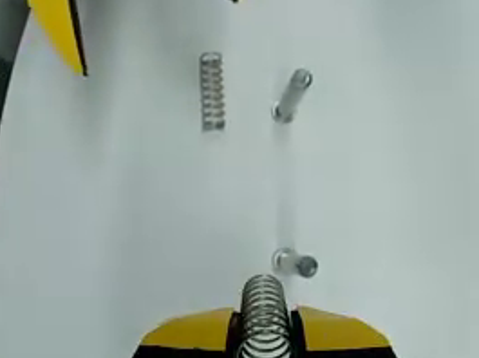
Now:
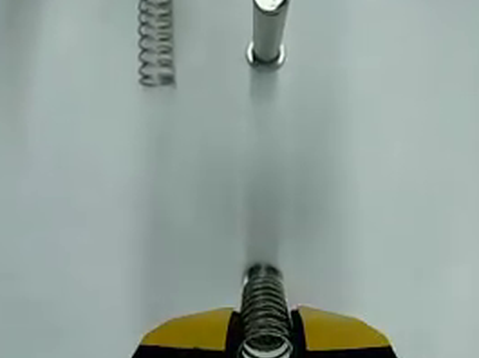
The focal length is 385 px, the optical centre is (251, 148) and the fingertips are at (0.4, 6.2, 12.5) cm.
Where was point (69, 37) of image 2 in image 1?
[145, 91]
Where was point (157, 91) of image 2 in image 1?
[211, 134]
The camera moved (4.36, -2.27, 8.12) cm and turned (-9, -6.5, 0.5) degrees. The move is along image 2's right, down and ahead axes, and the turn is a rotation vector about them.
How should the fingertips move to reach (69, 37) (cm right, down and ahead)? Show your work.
Same point in image 1: (145, 91)
Lens distortion: too large to triangulate
Depth ≈ 16.6 cm
Right of the camera ≈ -8.8 cm
Down from the camera ≈ -5.4 cm
Offset = (right, down, depth) - fingertips = (-8.8, -5.4, 16.6) - (0.4, 6.2, 12.5) = (-9.2, -11.6, 4.1) cm
Between the fingers? no
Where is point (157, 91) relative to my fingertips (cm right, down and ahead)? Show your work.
Same point in image 1: (211, 134)
Lens distortion: small
With the camera's turn undone = (211, 134) rotated by (9, 6.5, -0.5) degrees = (254, 73)
Shift in x = 254 - 157 = 97 px
Pixels from centre = 254 - 251 = 3 px
Depth = (focal length * move right - pixels from centre * move ahead) / shift = (385 * 4.36 - 3 * 8.12) / 97 = (1678.6 - 24.36) / 97 = 1654.24 / 97 = 17.1 cm
Right of the camera = (x - centre x) * depth / focal length = (157 - 251) * 17.1 / 385 = -4.2 cm
Down from the camera = (y - centre y) * depth / focal length = (91 - 148) * 17.1 / 385 = -2.5 cm
Offset = (right, down, depth) - fingertips = (-4.2, -2.5, 17.1) - (0.4, 6.2, 12.5) = (-4.6, -8.7, 4.6) cm
Between the fingers? no
